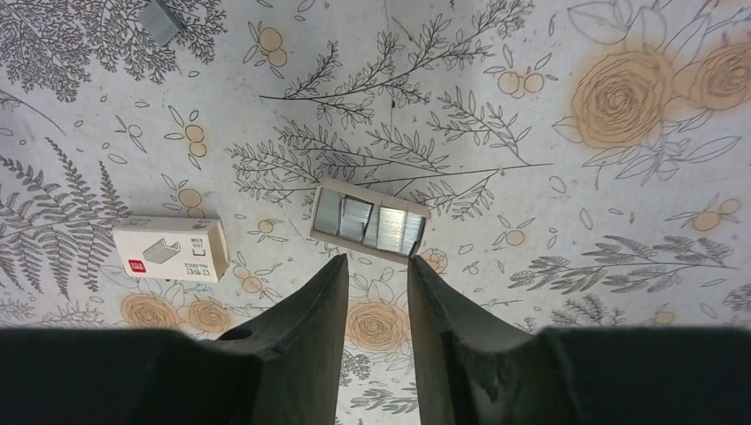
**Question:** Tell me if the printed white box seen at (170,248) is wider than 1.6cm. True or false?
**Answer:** True.

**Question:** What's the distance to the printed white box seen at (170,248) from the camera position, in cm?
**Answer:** ~20.1cm.

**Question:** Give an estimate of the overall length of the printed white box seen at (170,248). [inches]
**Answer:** ~2.3in.

